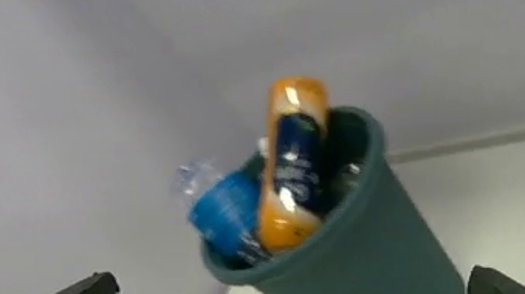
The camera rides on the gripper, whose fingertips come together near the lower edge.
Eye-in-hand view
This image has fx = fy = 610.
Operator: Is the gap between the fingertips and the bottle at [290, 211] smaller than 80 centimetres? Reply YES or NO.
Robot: YES
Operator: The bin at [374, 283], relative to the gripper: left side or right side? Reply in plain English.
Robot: For alignment with the bin, the direction of travel is right.
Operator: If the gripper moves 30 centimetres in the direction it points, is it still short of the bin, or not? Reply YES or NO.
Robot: NO
